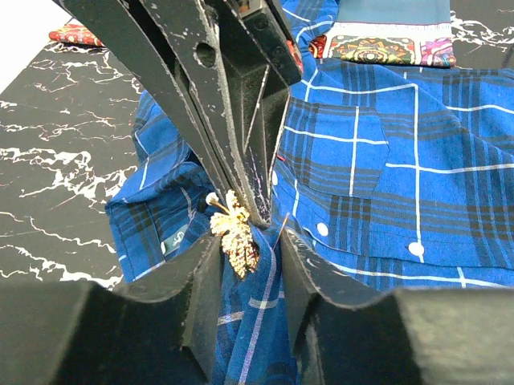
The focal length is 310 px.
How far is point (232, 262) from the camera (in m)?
0.131
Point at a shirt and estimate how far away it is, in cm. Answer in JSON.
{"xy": [401, 177], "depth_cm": 31.8}
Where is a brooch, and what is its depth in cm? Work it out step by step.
Location: (238, 233)
Edges: (226, 207), (243, 278)
Size in pixels = √((243 − 226)² + (278 − 207)²) = 73 px
True size ≈ 3.3 cm
Depth = focal length × true size ÷ size in pixels = 310 × 3.3 ÷ 73 = 14.0 cm
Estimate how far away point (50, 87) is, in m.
0.459
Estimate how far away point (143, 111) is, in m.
0.370
